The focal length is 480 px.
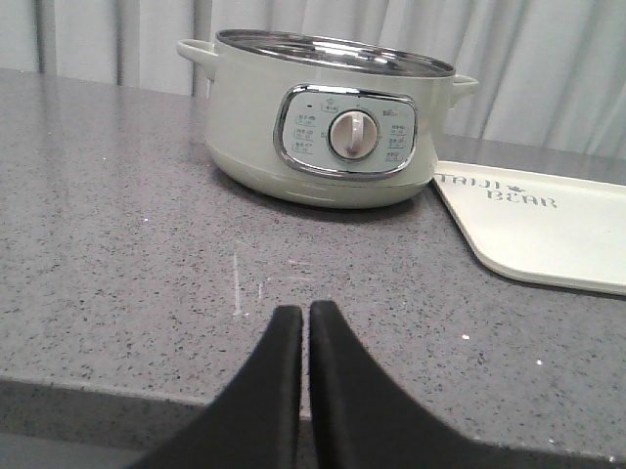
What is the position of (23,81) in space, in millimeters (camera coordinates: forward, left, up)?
(754, 428, 205)

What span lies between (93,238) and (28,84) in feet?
1.690

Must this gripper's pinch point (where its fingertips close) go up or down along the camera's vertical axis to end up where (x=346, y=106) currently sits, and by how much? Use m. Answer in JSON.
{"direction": "up", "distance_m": 0.116}

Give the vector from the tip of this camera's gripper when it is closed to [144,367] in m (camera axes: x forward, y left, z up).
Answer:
(0.131, 0.081, -0.049)

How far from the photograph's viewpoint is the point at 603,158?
0.811 metres

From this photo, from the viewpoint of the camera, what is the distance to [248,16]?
76.8cm

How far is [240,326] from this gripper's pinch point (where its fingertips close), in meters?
0.178

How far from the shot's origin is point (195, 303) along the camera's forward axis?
305 millimetres

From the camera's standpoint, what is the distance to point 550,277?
374 millimetres

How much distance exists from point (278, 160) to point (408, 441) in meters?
0.358

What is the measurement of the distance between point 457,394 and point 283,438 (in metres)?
0.227

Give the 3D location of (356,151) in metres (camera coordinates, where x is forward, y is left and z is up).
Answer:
(0.395, -0.045, 0.051)

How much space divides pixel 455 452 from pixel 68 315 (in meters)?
0.268

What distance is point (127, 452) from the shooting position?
25.2 cm

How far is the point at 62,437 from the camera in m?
0.249

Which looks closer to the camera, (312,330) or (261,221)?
(312,330)

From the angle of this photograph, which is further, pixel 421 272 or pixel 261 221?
pixel 261 221

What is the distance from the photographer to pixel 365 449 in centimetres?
6.2

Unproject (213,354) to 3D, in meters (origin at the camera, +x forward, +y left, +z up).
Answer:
(0.267, 0.048, -0.077)

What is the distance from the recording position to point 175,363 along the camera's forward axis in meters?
0.257

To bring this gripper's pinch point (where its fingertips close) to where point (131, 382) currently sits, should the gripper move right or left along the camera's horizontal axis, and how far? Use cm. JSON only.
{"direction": "left", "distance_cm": 8.4}

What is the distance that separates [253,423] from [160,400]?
0.187 meters

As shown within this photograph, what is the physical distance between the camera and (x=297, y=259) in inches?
14.57

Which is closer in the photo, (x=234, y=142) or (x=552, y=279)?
(x=552, y=279)

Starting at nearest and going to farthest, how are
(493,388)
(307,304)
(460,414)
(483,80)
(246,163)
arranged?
(460,414) → (493,388) → (307,304) → (246,163) → (483,80)

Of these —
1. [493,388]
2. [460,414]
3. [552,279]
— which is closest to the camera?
[460,414]

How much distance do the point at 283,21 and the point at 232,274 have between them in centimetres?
56.9
